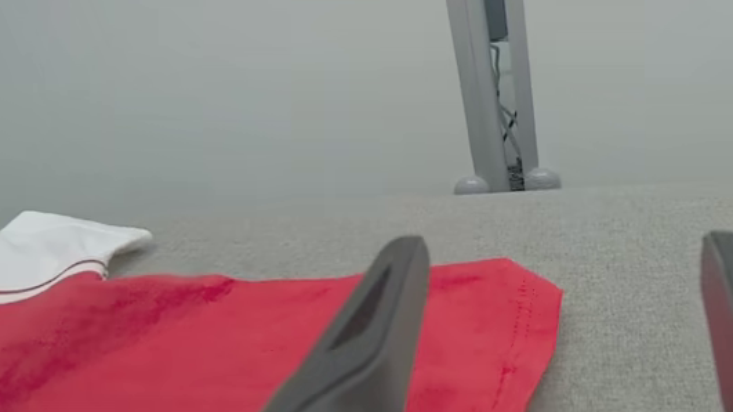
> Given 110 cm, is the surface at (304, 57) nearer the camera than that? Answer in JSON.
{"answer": true}
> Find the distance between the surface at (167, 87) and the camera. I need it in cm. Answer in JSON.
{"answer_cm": 77.1}
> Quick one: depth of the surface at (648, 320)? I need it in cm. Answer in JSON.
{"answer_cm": 27.6}
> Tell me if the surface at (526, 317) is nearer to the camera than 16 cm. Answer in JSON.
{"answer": false}
